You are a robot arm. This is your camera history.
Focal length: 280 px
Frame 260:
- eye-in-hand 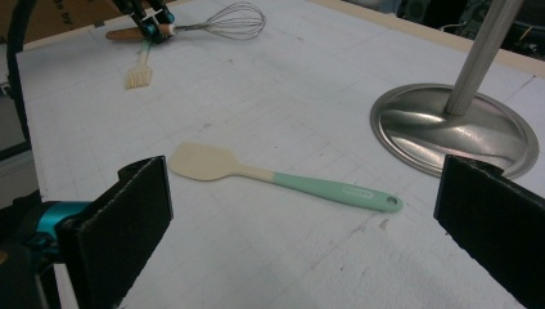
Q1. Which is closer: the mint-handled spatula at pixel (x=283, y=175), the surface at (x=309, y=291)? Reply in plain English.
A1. Pretty sure it's the surface at (x=309, y=291).

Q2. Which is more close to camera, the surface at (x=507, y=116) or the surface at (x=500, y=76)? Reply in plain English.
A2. The surface at (x=507, y=116) is in front.

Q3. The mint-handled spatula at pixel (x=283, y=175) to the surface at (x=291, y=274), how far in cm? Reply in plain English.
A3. Close to 8.3 cm.

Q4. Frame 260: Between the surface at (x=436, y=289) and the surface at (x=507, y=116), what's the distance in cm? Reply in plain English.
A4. Close to 20.0 cm.

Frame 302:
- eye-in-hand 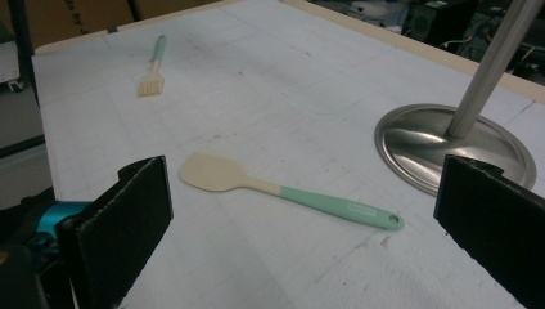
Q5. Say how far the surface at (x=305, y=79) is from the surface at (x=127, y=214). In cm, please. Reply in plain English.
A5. roughly 36.1 cm

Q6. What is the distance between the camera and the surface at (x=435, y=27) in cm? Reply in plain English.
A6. Depth: 144.4 cm.

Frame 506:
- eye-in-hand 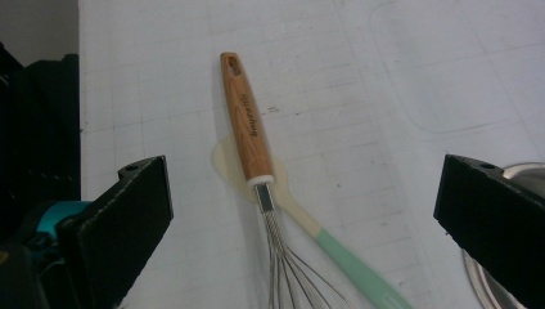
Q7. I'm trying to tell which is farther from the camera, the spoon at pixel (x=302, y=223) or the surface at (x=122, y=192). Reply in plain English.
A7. Probably the spoon at pixel (x=302, y=223).

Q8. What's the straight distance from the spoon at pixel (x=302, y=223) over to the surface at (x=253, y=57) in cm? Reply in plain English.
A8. It's about 15.4 cm.

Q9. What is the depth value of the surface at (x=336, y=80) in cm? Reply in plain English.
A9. The camera is 25.2 cm from the surface at (x=336, y=80).

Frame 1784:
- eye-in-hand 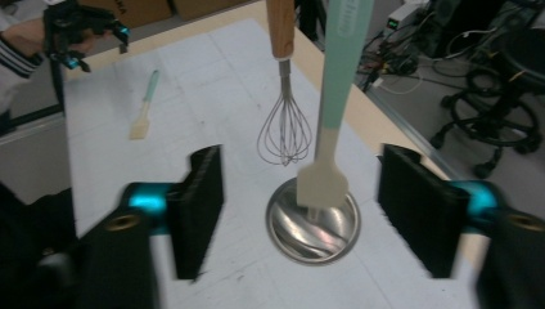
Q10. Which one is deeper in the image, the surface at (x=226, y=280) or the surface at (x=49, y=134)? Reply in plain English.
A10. The surface at (x=49, y=134) is deeper.

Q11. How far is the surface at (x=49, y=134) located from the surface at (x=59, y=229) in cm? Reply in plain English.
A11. Around 110.2 cm.

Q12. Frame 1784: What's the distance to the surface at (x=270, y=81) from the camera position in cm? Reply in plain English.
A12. Estimated at 62.0 cm.

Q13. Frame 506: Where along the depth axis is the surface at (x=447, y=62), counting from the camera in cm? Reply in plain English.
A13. Estimated at 26.1 cm.

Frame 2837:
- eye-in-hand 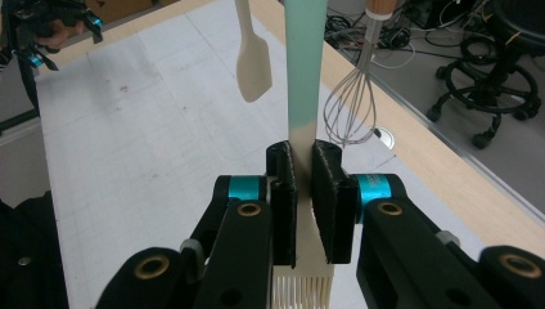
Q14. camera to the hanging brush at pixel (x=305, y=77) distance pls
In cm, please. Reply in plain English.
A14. Maybe 9.2 cm.

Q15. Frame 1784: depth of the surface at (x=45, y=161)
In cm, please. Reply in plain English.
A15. Its depth is about 132.0 cm.

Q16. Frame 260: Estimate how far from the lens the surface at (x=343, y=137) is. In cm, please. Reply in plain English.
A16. Approximately 27.8 cm.

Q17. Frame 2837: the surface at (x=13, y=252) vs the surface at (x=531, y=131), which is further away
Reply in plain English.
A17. The surface at (x=531, y=131) lies farther out.

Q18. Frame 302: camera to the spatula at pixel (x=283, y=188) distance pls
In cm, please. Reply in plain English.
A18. Looks like 25.5 cm.

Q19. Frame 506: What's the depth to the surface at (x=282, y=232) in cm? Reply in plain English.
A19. I'd say 21.1 cm.

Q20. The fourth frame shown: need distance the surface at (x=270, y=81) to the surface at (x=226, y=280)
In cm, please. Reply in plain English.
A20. Around 41.1 cm, point to point.

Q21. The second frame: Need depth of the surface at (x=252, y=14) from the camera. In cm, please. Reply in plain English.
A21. 59.7 cm.

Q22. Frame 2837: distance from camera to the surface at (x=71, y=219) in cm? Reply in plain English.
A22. The camera is 43.3 cm from the surface at (x=71, y=219).

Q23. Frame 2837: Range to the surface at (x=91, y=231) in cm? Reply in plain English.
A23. It's roughly 42.0 cm from the lens.

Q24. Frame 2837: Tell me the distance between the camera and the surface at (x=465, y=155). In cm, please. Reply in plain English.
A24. The camera is 111.6 cm from the surface at (x=465, y=155).

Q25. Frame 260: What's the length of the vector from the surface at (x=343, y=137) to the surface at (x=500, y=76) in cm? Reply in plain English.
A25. Close to 22.2 cm.

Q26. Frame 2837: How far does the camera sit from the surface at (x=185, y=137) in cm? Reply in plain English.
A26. 49.6 cm or so.

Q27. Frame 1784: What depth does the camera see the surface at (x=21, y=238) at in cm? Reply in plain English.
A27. Somewhere near 50.9 cm.

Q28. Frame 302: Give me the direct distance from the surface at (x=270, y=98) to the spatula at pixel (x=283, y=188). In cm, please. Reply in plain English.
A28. 15.3 cm

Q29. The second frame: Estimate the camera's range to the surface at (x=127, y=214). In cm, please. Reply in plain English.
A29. 6.9 cm from the camera.

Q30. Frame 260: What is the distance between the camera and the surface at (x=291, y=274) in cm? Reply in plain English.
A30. 18.8 cm from the camera.

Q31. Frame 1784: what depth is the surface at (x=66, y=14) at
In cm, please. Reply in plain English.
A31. It's about 49.7 cm away.

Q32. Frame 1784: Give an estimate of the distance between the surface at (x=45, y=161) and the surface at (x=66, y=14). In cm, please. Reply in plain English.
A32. About 112.5 cm, straight-line.

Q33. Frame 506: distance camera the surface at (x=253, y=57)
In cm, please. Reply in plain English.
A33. Looks like 25.7 cm.

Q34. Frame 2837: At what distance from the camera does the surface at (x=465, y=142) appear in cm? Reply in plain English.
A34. Somewhere near 114.5 cm.

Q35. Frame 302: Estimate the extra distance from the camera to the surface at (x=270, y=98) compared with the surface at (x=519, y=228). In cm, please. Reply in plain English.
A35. 30.2 cm behind.

